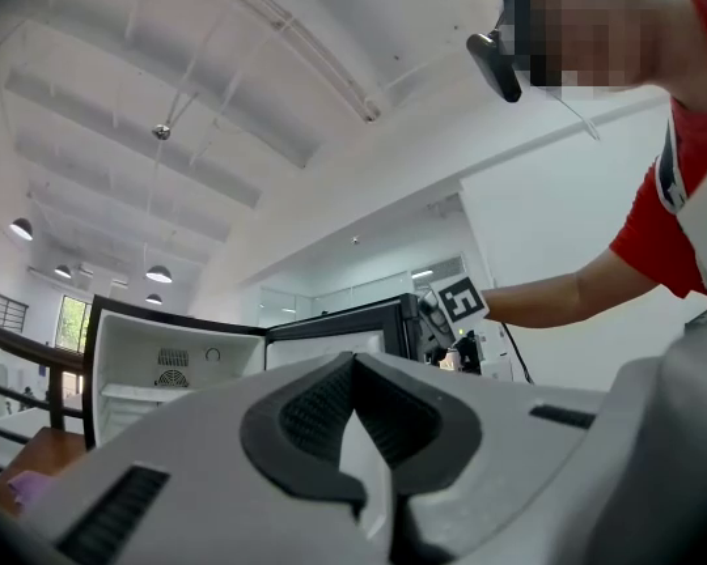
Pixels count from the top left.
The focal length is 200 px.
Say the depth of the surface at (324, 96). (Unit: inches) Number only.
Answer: 63.6
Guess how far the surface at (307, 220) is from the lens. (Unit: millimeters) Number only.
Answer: 2120
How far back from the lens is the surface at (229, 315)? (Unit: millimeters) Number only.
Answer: 3308
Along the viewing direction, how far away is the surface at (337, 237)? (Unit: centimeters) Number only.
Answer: 191.5
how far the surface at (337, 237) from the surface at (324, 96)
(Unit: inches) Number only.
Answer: 64.5
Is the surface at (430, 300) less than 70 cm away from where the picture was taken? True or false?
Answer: true
